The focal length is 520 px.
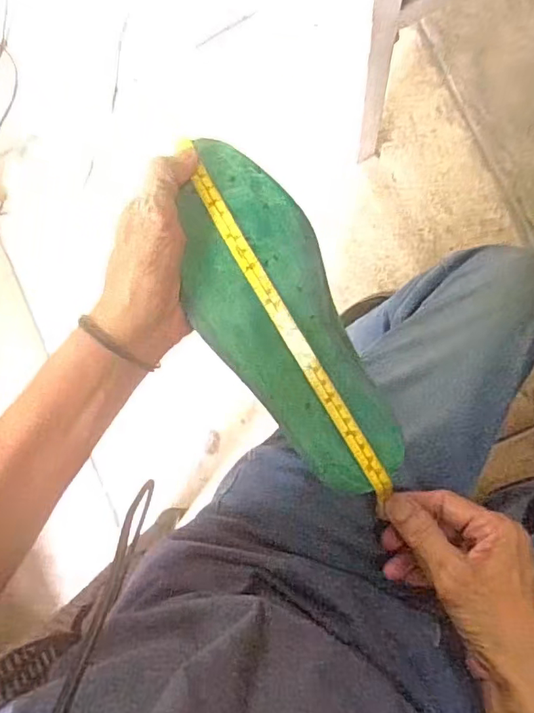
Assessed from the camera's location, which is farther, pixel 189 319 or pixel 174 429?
pixel 174 429

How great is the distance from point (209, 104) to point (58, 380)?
0.856m

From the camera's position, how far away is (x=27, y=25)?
40.93 inches

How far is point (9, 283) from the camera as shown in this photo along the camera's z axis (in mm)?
1053

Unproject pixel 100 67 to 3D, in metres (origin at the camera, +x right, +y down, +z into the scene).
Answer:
(-0.328, -0.567, 1.026)

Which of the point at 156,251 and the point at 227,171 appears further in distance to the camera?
the point at 227,171

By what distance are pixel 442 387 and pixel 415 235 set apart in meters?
0.548

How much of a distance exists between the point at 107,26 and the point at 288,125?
1.336 feet

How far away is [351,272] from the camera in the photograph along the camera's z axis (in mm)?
932

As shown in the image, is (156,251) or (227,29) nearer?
(156,251)

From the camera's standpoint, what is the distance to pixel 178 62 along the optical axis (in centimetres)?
101.2

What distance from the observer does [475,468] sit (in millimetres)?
450

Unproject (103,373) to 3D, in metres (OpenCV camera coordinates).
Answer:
(-0.102, 0.011, 0.325)

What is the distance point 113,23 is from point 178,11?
0.428ft

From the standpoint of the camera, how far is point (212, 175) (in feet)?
1.146

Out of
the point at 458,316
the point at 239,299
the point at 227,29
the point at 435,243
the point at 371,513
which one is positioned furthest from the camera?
the point at 227,29

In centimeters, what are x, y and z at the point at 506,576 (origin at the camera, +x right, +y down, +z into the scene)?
(14.7, 13.5, 32.1)

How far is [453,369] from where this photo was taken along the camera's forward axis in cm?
43.6

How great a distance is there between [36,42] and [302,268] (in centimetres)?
101.1

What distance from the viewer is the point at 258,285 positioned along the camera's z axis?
34.1 cm

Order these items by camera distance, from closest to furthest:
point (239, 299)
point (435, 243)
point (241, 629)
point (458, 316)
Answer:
point (241, 629) < point (239, 299) < point (458, 316) < point (435, 243)

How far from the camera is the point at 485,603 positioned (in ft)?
1.033

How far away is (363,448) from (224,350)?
112 mm
